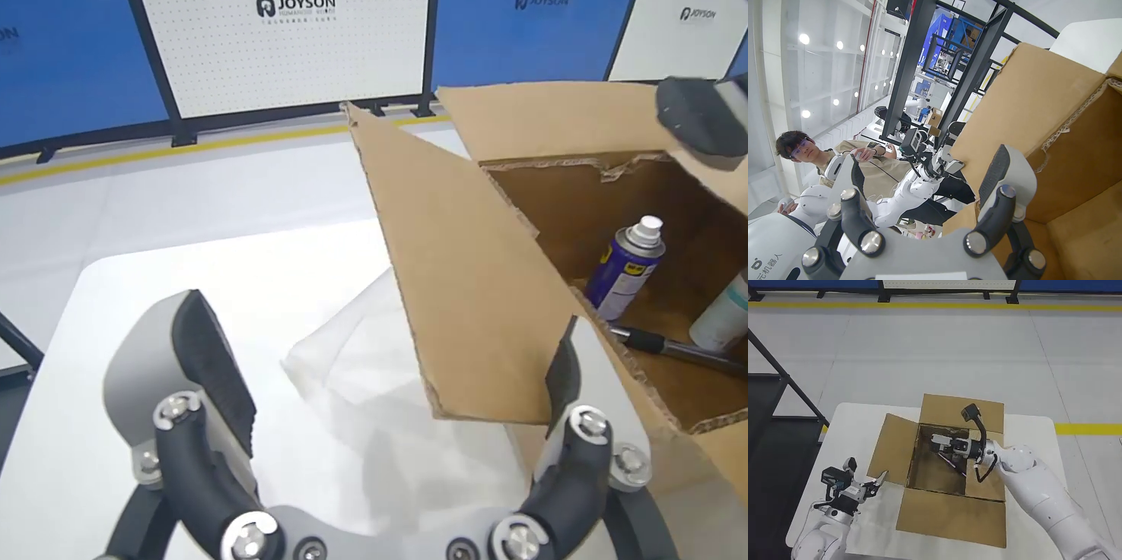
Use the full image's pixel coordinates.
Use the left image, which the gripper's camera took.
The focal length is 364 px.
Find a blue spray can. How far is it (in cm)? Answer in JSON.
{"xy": [633, 261], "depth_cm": 31.9}
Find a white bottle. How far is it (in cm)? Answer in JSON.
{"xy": [741, 305], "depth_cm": 30.6}
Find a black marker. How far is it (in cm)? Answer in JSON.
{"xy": [682, 352], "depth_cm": 34.0}
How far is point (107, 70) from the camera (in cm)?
173.3
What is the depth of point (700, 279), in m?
0.377
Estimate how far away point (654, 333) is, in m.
0.349
